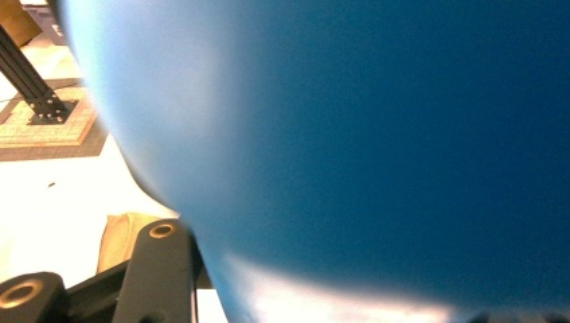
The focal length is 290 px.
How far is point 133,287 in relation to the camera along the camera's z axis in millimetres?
63

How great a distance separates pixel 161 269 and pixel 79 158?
148.4cm

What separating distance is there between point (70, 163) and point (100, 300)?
4.848 ft

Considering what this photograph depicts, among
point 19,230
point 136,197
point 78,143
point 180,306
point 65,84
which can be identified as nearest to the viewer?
point 180,306

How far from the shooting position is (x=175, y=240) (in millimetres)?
79

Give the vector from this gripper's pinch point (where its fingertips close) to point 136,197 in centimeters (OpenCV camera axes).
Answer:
(-58.4, 13.4, 102.0)

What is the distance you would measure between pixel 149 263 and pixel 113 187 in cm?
127.5

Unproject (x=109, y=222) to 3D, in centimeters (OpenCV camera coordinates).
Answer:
(-25.7, 9.1, 42.6)

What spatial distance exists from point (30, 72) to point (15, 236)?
1325 millimetres

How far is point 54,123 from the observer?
4.609 feet

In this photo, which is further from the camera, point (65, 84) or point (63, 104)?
point (65, 84)

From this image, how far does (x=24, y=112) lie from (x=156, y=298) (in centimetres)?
190.3

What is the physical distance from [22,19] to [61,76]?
2.033ft

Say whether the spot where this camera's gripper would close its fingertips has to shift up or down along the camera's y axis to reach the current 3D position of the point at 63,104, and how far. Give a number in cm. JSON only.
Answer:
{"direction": "up", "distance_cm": 28.9}

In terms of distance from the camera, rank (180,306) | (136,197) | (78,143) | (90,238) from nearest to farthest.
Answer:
(180,306) → (90,238) → (136,197) → (78,143)

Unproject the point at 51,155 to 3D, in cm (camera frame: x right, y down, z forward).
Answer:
(-102.9, -2.4, 128.2)

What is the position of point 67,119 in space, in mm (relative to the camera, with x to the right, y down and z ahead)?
(-1064, -205, 1425)

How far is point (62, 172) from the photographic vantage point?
1221 mm

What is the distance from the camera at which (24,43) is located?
77.13 inches

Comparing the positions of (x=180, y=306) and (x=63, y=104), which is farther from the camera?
(x=63, y=104)

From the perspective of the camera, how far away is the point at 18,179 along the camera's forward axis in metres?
1.196

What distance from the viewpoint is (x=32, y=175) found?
121.1 centimetres

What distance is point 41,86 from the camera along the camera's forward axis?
1.316 meters

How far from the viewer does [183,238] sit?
0.263 ft

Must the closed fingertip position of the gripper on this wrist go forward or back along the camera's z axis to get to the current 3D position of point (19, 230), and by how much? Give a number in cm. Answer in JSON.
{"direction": "forward", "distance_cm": 21.5}

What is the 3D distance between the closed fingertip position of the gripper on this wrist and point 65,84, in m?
1.998

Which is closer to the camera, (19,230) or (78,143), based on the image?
(19,230)
